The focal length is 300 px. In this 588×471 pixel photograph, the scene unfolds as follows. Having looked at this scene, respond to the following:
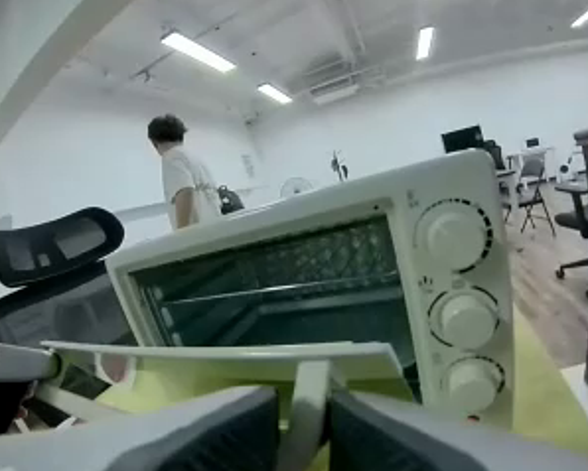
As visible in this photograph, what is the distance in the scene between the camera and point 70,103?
273.5cm

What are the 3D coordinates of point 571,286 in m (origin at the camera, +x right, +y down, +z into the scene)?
(1.915, 0.346, 1.581)

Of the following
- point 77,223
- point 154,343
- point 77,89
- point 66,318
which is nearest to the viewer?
point 154,343

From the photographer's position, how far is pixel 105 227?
745mm

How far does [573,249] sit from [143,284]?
10.515ft

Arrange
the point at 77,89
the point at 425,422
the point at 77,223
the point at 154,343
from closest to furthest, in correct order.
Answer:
the point at 425,422 < the point at 154,343 < the point at 77,223 < the point at 77,89

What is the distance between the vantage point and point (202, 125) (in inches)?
185.24

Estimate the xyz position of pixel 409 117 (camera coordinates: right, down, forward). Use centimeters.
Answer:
(216.0, -224.4, 517.9)

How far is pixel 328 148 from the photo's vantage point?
5.683 m

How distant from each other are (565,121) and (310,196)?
660.7 cm

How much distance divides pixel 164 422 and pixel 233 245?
20.4 cm

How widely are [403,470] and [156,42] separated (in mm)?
4030

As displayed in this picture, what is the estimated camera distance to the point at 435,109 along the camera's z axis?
4993mm

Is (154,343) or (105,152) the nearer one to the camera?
(154,343)

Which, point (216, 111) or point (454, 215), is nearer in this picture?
point (454, 215)

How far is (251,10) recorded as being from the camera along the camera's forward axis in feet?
9.922

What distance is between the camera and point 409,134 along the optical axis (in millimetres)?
5212

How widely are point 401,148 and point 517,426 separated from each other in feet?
18.539

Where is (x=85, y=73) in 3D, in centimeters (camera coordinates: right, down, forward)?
(-238.4, -185.7, 278.9)

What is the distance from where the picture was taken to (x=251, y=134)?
19.223 feet

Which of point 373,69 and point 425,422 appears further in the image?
point 373,69

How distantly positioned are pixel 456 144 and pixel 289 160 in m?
3.786

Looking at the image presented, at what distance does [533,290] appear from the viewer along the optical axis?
1.728m
